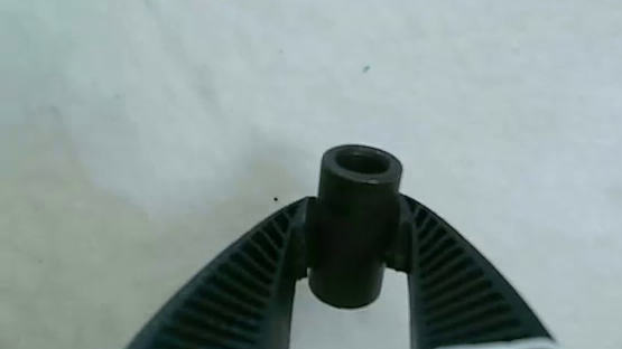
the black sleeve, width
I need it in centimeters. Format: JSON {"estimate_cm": 2.4}
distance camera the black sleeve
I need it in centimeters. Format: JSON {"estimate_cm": 11.2}
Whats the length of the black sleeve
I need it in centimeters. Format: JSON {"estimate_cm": 4.1}
